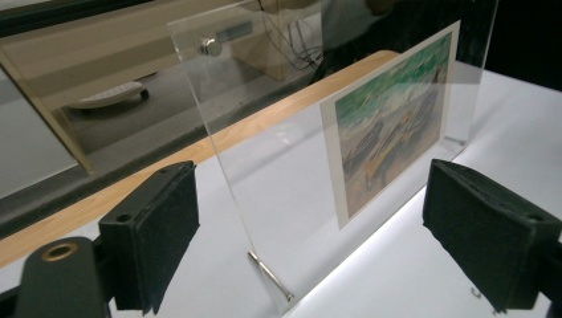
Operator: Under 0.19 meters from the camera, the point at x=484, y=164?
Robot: No.
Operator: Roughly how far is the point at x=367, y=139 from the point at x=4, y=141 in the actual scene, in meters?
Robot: 1.346 meters.
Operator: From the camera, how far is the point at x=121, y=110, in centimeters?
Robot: 167.4 centimeters.
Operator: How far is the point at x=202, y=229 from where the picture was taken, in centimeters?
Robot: 32.8 centimeters.
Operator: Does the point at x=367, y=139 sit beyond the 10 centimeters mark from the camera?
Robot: Yes.
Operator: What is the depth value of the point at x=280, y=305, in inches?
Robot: 10.4 inches.
